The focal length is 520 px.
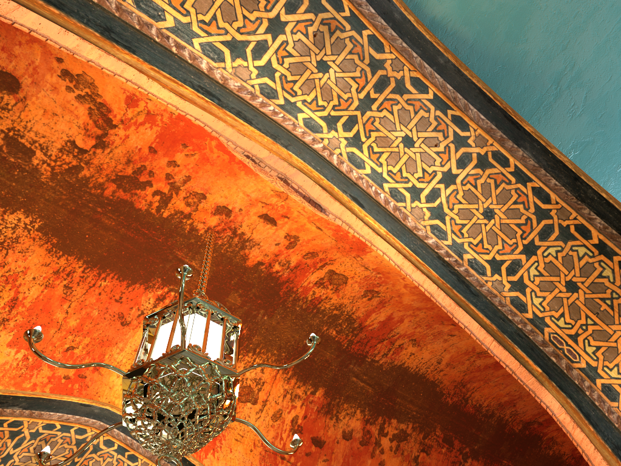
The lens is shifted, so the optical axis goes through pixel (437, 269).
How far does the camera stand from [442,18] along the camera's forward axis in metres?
3.13

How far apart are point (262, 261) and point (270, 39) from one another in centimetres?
204

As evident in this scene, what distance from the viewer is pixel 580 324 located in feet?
10.4

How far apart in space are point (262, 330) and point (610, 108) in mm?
3291

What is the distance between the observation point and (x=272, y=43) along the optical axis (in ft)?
8.87

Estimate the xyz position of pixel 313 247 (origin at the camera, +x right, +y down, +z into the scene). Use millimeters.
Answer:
(-996, -186, 4228)

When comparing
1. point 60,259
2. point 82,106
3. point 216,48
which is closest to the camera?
point 216,48

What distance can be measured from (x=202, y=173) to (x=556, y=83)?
2571mm

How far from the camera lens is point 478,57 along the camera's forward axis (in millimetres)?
3302

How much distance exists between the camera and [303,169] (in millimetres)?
3215

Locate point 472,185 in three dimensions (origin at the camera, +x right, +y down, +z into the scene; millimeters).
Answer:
(226, -533, 3275)

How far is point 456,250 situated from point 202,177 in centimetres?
196

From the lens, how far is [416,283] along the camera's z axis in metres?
3.40

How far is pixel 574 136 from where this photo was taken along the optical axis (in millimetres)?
3762

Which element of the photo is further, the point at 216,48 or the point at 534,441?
the point at 534,441

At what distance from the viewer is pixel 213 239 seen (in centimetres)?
376

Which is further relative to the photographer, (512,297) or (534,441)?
(534,441)

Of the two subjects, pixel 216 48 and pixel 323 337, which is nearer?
pixel 216 48

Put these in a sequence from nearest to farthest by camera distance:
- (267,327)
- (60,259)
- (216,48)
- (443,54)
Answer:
(216,48) → (443,54) → (60,259) → (267,327)

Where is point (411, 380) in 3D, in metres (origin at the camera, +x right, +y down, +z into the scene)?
(-0.22, 1.14, 5.32)

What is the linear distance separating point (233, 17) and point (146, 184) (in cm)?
178

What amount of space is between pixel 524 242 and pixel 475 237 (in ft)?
1.03

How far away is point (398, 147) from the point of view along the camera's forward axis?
324 centimetres
